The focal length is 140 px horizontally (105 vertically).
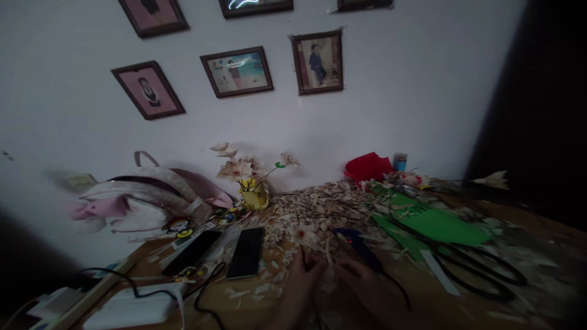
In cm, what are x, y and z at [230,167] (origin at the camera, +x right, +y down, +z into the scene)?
(-15.6, 1.4, 35.9)

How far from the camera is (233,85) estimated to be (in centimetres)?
48.1

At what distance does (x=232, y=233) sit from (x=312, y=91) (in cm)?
69.0

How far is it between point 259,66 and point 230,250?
2.447 feet

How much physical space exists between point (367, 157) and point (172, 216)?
75.1 centimetres

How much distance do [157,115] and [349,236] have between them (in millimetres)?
802

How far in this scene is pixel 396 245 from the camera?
1.175 feet

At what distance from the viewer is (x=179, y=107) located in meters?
0.517

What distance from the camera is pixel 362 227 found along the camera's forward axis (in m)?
0.423

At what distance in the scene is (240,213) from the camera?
1.749ft

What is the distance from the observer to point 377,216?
449 millimetres

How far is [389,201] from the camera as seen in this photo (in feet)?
1.631

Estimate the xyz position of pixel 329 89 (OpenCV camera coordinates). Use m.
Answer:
(0.124, -0.341, 0.497)

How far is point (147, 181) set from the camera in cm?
52.3

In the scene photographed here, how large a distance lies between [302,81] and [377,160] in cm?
50.5

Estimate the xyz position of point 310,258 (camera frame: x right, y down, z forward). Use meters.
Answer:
(0.034, 0.254, 0.289)

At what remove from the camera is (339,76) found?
47.7cm

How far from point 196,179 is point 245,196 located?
252 millimetres
